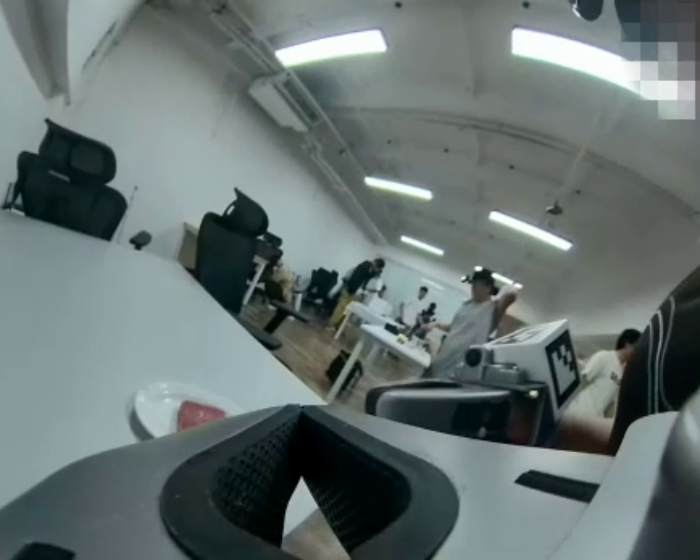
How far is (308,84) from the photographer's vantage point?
3.13 metres

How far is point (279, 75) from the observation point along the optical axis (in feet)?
8.38

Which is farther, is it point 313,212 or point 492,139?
point 313,212

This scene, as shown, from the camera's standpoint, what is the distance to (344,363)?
256.9 centimetres

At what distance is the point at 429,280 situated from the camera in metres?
5.83

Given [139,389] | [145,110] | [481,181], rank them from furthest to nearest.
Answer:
1. [481,181]
2. [145,110]
3. [139,389]

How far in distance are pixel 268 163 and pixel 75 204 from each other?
11.931 ft

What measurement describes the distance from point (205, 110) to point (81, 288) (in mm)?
3460

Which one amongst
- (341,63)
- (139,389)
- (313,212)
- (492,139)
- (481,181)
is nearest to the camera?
(139,389)

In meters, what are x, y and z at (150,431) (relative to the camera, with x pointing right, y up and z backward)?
(-0.204, -0.166, -0.180)

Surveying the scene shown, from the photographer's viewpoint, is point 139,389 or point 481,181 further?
point 481,181

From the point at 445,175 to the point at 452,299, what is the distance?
2727 millimetres

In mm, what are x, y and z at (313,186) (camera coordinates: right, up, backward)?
(-688, 1911, -4782)

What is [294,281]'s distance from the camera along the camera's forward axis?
13.263 feet

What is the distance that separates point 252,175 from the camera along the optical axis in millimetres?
3541

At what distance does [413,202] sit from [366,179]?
2.00 metres

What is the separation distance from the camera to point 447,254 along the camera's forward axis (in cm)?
590.6

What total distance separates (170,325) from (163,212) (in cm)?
309.1

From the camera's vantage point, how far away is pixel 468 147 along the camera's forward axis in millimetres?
3373

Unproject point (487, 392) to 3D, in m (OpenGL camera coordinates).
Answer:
(0.105, -0.082, -0.168)

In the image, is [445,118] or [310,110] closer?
[445,118]

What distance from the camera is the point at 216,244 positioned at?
937mm

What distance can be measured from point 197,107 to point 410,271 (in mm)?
5267
